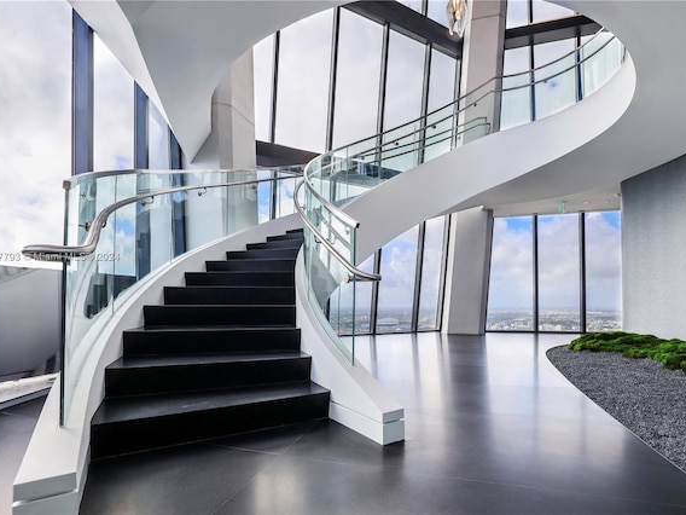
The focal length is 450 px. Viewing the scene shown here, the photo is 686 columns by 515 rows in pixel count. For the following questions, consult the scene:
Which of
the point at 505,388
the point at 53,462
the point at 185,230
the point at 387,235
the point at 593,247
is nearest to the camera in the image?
the point at 53,462

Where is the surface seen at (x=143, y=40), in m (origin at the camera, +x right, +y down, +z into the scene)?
(-1.97, -2.14, 4.52)

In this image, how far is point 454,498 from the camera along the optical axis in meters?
2.24

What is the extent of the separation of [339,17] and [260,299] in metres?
8.62

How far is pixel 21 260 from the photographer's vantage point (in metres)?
4.70

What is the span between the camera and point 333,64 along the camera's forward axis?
10725mm

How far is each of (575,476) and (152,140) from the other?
8304 mm

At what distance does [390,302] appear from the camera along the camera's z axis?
1197 centimetres

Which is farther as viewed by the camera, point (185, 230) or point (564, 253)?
point (564, 253)

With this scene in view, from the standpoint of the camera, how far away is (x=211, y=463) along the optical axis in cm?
262

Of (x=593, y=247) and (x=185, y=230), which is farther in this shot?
(x=593, y=247)

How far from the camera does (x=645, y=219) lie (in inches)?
326

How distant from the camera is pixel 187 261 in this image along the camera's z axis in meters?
5.20

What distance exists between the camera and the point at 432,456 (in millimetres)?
2810

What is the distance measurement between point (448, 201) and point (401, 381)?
164 inches

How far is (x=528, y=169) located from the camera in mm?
7649

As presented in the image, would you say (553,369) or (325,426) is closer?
(325,426)

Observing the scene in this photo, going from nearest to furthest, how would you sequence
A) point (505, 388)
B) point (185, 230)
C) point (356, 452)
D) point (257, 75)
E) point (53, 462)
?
point (53, 462), point (356, 452), point (505, 388), point (185, 230), point (257, 75)

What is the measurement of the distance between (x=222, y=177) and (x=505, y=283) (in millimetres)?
8706

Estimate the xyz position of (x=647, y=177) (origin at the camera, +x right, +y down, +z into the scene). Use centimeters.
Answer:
(557, -147, 818)

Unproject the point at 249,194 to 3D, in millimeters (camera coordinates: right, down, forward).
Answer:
(-1485, -1008, 7245)

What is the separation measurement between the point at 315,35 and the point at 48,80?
657 centimetres

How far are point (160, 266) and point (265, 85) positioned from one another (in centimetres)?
651
